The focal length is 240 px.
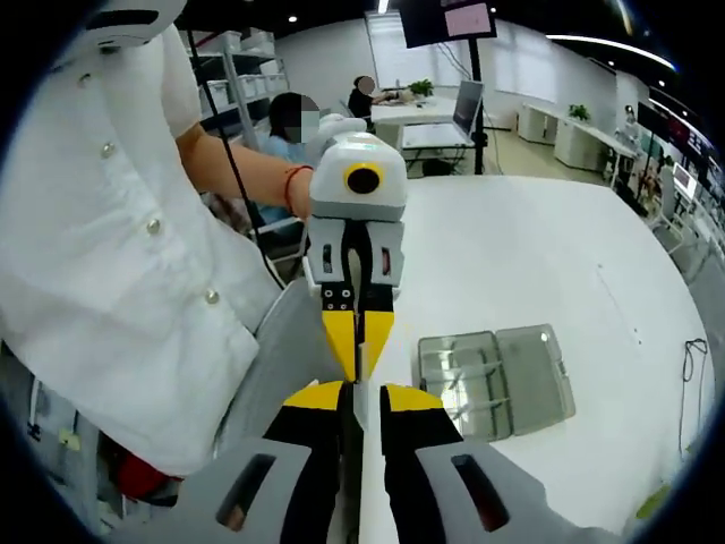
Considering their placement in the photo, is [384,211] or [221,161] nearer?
[384,211]

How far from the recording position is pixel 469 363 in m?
0.33

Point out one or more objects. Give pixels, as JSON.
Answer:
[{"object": "divider", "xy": [359, 391]}]

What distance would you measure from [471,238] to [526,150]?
386.0 centimetres

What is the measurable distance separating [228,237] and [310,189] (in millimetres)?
131

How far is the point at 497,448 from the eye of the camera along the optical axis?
228 mm

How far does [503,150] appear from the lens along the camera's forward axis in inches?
111.33

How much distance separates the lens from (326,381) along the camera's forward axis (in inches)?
12.20

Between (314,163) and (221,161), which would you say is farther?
(221,161)

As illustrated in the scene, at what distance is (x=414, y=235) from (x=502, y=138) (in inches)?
169.69

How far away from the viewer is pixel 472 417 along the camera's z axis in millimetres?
268

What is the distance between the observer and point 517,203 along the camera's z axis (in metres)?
0.59

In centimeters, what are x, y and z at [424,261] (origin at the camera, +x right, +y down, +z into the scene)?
(12.8, -3.5, 49.2)

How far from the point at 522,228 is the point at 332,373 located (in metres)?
0.56

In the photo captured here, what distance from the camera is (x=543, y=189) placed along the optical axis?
24.91 inches

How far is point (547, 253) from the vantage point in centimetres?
44.2

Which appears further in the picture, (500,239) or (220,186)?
(500,239)

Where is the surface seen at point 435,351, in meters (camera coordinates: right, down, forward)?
(0.114, 0.116, 0.352)
